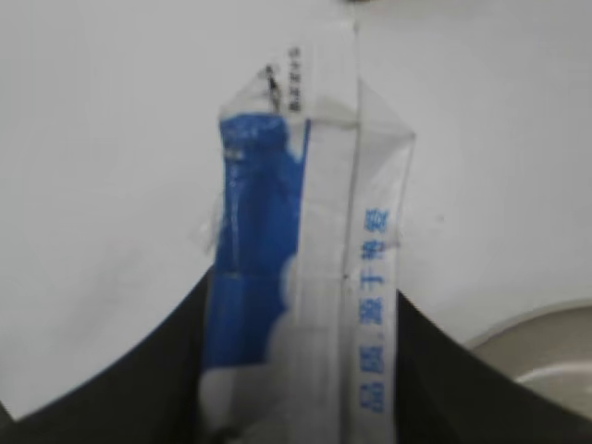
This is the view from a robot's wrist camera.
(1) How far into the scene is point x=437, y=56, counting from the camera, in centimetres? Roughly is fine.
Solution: About 21 cm.
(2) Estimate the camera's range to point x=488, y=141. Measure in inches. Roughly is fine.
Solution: About 8 in.
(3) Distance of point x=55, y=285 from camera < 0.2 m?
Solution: No
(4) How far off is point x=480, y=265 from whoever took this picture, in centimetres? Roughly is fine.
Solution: Point x=480, y=265 sits about 20 cm away.
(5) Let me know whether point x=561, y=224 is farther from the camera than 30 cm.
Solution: No
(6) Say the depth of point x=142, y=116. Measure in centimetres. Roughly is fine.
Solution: 26 cm from the camera.
